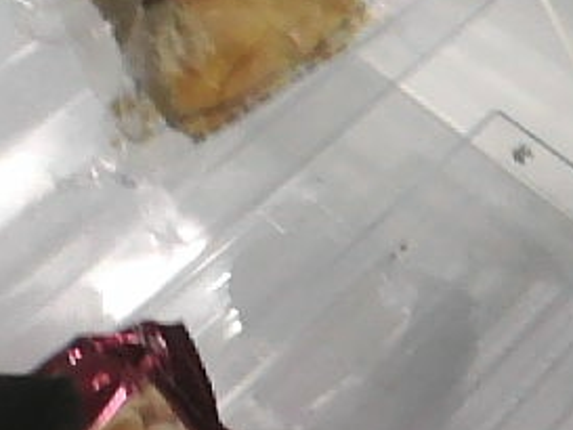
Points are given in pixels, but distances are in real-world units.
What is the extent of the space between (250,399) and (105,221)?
0.107m

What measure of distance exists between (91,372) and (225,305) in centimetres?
14.9

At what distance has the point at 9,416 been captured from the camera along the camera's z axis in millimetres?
101

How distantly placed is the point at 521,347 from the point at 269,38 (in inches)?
6.58

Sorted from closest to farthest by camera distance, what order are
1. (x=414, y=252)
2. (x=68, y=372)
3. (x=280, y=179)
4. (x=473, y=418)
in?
1. (x=68, y=372)
2. (x=473, y=418)
3. (x=414, y=252)
4. (x=280, y=179)

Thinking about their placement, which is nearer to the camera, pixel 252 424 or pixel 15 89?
pixel 252 424

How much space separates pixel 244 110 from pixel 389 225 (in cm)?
13.4

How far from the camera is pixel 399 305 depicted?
416 millimetres

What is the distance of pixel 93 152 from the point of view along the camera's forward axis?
478 millimetres

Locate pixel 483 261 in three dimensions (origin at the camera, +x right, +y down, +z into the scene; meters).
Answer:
(0.082, 0.019, 0.423)

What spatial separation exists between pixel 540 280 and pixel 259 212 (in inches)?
4.87

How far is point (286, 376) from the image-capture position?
40.6 cm

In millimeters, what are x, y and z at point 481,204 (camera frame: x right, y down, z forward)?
(84, -5, 437)

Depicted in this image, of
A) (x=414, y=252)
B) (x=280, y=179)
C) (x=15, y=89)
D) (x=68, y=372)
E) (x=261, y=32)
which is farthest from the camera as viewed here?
(x=15, y=89)

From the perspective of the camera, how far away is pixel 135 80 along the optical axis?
0.319 metres

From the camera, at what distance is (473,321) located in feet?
1.340

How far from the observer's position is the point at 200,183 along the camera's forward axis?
0.460 meters

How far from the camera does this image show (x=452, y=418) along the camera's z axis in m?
0.388

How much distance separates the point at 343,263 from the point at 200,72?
0.143 meters

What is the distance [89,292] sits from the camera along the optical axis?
438 mm

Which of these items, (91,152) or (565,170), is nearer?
(565,170)

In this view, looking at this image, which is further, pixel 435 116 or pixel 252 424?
pixel 435 116

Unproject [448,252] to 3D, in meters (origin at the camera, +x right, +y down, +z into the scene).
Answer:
(0.067, 0.016, 0.427)
